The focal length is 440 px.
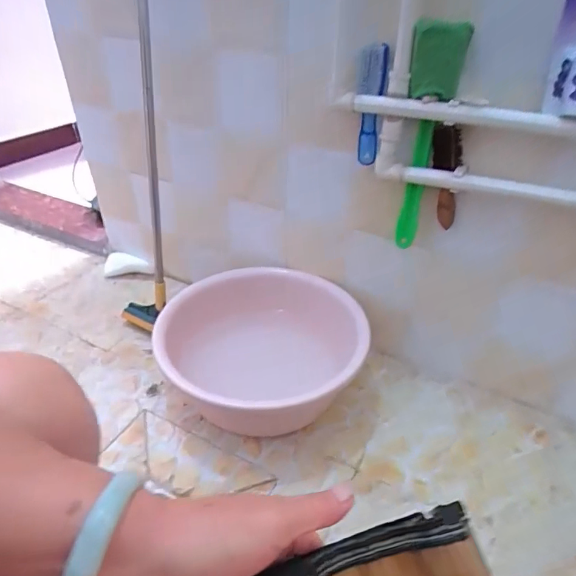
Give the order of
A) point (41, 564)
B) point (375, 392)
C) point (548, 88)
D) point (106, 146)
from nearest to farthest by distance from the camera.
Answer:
point (41, 564), point (548, 88), point (375, 392), point (106, 146)

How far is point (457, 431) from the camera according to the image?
0.778 m

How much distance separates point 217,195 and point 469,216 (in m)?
0.565

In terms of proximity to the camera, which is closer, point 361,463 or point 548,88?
point 548,88

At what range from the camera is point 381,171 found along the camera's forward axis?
70.8 cm

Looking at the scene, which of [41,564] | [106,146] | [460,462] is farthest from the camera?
[106,146]

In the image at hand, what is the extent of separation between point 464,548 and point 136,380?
753mm

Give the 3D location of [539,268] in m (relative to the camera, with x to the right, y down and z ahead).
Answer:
(0.405, -0.032, 0.700)

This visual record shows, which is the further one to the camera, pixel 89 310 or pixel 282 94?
pixel 89 310

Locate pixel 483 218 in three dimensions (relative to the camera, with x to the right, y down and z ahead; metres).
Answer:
(0.312, -0.111, 0.694)

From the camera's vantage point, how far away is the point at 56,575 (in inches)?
8.71

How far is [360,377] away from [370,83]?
1.765 feet

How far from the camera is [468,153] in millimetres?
652

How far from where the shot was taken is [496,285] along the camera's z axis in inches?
29.62

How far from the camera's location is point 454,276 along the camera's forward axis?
79.3 cm

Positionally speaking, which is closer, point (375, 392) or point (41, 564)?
point (41, 564)

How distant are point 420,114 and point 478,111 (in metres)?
0.079

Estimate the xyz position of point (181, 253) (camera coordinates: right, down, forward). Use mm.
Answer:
(-284, -93, 1158)

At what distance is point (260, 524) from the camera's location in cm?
23.6

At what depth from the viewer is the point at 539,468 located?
721mm

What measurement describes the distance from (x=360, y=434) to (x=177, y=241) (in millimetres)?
675

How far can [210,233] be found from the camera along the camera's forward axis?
3.588ft

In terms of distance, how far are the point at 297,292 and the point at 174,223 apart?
1.345 ft
